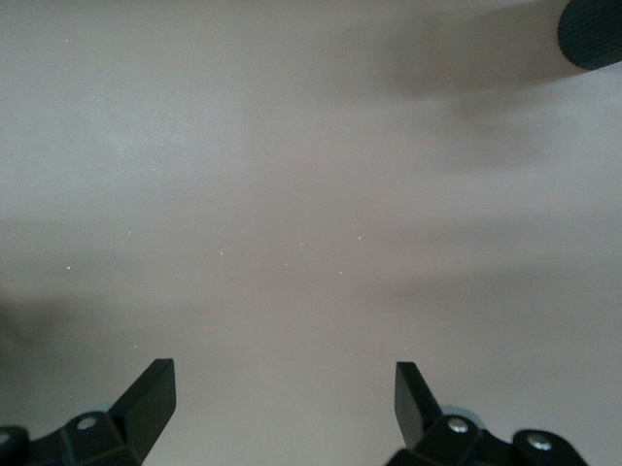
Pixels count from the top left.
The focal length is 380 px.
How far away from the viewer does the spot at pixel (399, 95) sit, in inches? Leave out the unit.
18.8
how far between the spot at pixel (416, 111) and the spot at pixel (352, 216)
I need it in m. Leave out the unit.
0.157
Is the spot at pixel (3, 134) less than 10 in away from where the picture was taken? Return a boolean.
false
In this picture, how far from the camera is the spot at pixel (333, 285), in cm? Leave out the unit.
52.3
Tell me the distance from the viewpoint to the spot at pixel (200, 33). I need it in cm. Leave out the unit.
46.9
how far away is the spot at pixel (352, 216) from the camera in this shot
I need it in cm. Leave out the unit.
50.5
